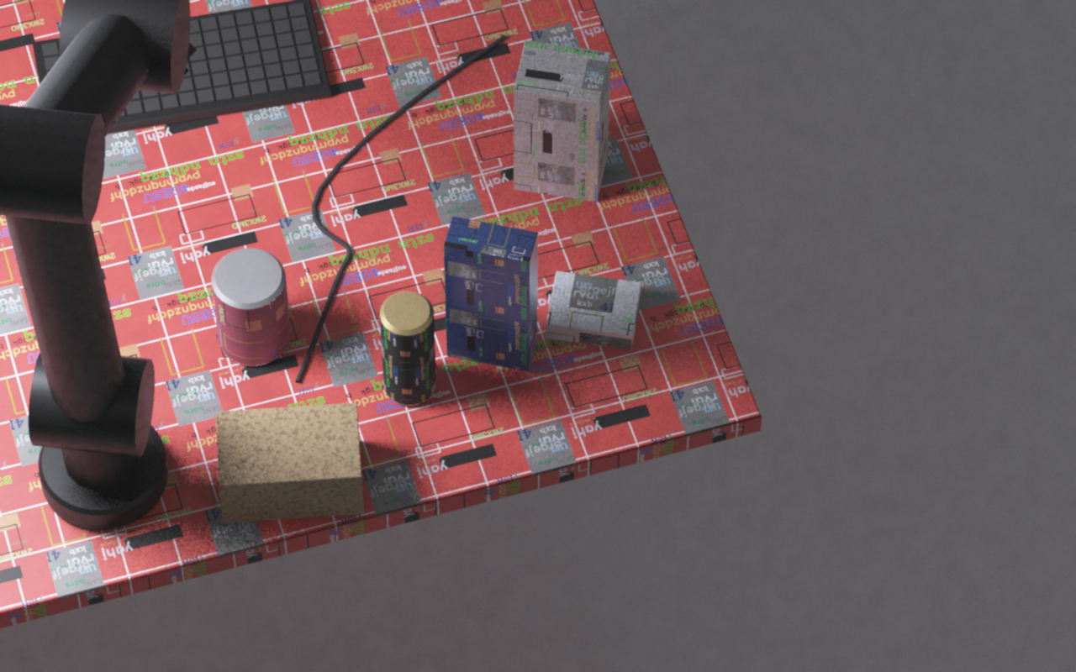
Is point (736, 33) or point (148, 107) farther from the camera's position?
point (736, 33)

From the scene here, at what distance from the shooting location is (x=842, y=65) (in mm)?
5362

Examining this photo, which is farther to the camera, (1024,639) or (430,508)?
(1024,639)

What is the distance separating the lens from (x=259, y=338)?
3913mm

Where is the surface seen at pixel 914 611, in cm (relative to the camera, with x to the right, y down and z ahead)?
(46.9, 34.3, 488.1)

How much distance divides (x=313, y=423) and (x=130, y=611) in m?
1.11

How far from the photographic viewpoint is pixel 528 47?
3970mm

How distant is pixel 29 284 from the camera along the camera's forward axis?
350.3 centimetres

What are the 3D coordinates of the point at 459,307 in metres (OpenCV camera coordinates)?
(-0.078, -0.028, 3.886)

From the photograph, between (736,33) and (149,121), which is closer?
(149,121)

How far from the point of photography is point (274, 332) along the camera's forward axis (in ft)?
12.85

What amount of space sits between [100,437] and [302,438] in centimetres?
20.9

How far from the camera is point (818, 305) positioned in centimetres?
513.9

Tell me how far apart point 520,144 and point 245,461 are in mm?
463

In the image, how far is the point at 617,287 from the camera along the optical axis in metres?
3.98

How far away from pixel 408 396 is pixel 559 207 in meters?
0.29

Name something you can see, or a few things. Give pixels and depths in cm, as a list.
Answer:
- box [593, 310]: 396.3 cm

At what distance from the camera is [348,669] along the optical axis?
190.24 inches
